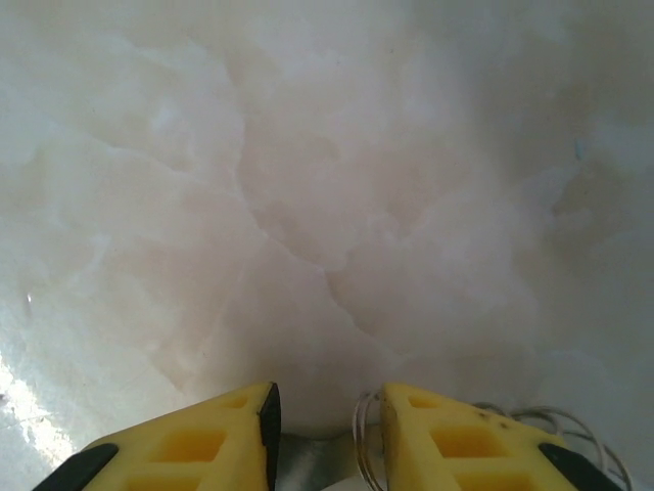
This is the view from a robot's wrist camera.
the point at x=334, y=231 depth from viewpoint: 10.1 centimeters.
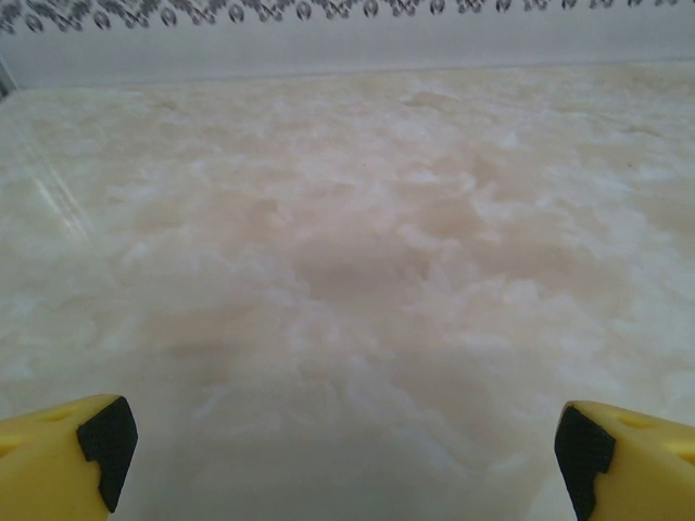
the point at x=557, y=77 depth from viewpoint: 36.8 centimeters.
